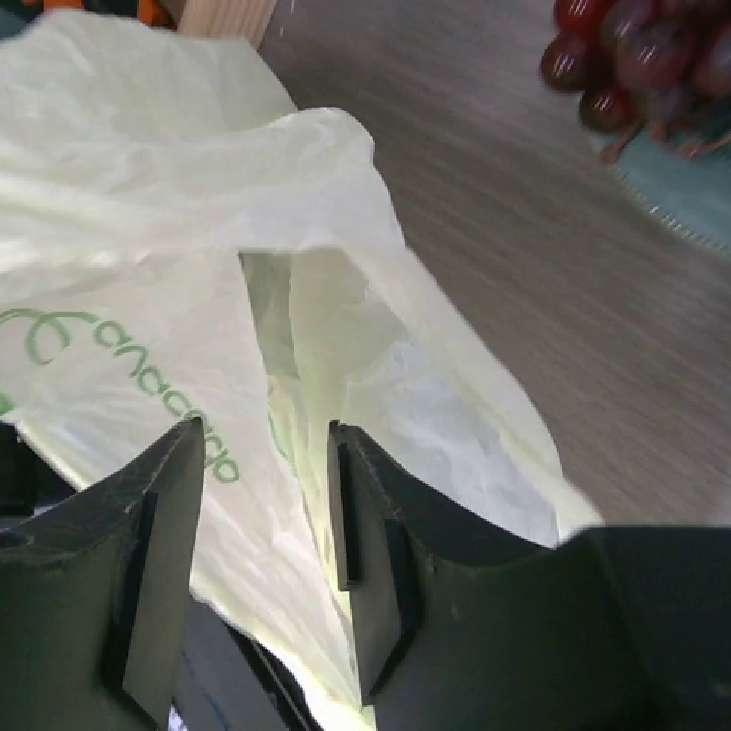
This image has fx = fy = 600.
- Along the viewing direction, how far away is the dark round fruit at pixel (565,64)?
(A) 20.3 cm
(B) 29.1 cm
- (A)
- Before I do anything, I need to know how wide the dark round fruit at pixel (565,64) is. [centimetres]
- 1.7 cm.
